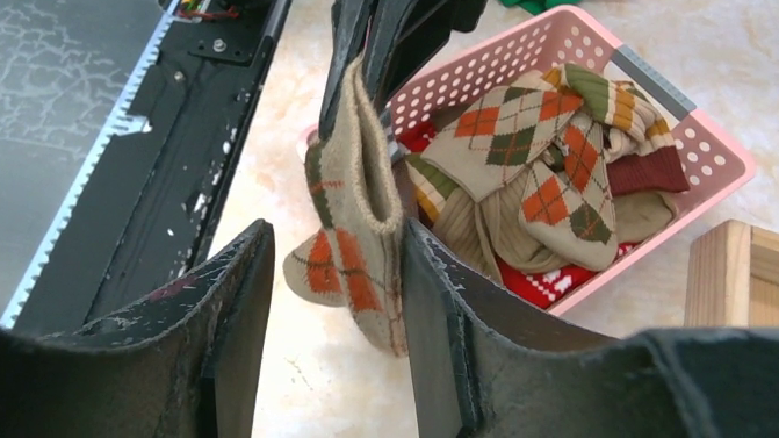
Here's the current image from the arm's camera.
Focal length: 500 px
**With 12 o'clock as straight ahead, which is closer to the direction of the wooden stand base tray located at (764, 280) for a viewer at the camera looking where it looks: 3 o'clock or 9 o'clock?
A. 3 o'clock B. 9 o'clock**
A. 3 o'clock

**Should a centred tool travel away from or towards the left side of the frame to grab the wooden stand base tray located at (764, 280)?
A. away from B. towards**
A. away from

**Which way should the pink perforated plastic basket located at (560, 37) slide to reach the nearer side edge of the photo, right or left?
A. left B. right**
B. right

